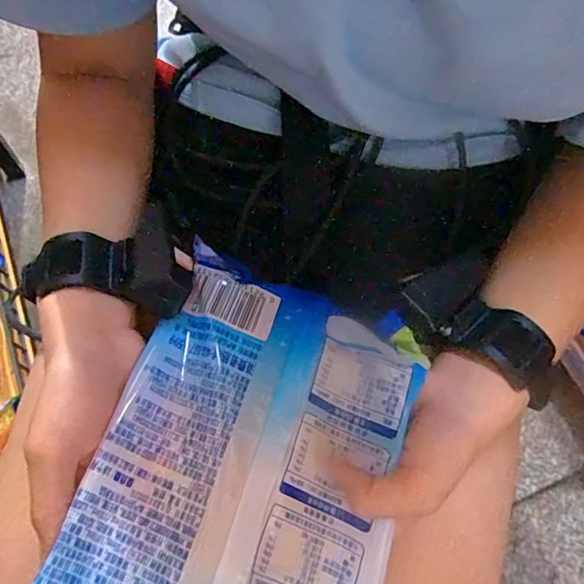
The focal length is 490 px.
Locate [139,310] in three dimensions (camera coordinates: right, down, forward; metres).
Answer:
(-0.089, 0.011, 0.278)

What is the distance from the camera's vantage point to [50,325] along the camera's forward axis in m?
0.250

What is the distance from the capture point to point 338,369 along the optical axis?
10.88 inches

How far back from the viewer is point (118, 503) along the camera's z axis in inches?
9.02

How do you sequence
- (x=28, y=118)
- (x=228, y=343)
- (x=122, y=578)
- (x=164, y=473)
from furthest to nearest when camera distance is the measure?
(x=28, y=118) > (x=228, y=343) > (x=164, y=473) > (x=122, y=578)

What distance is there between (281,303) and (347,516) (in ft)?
0.389

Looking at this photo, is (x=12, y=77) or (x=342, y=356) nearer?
(x=342, y=356)

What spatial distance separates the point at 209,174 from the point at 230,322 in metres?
0.130

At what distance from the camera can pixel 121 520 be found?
0.744 feet

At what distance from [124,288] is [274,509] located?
0.145 metres

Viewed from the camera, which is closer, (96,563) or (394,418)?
(96,563)

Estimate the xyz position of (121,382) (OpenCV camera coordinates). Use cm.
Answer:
(-9.1, 4.8, 25.3)

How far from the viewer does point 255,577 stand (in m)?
0.228

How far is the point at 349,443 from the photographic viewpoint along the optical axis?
264mm

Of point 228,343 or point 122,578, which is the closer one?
point 122,578

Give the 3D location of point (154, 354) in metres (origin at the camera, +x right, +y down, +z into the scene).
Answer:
(-0.076, 0.035, 0.266)

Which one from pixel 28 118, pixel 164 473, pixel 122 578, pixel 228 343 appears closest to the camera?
pixel 122 578

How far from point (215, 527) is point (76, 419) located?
8.3 centimetres

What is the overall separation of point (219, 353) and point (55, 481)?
0.315 feet

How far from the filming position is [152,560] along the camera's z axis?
0.724ft

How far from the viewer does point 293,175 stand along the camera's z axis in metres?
0.345

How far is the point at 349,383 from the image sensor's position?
10.87 inches

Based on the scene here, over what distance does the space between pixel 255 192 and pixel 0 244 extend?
0.601 m
